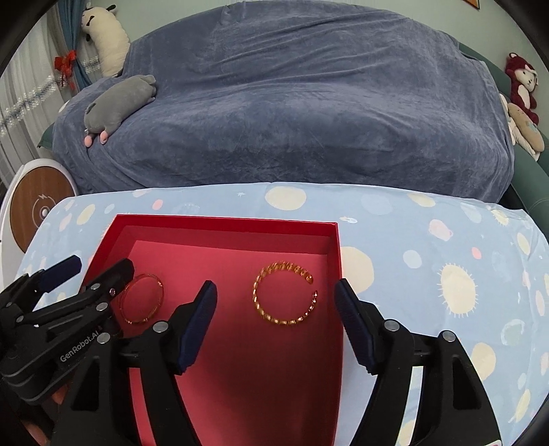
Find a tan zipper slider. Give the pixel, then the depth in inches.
not in this picture
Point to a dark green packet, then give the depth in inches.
not in view
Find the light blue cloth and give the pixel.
column 445, row 274
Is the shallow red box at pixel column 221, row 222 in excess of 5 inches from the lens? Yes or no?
yes
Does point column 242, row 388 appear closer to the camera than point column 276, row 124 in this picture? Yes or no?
yes
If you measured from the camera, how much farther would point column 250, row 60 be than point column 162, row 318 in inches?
22.0
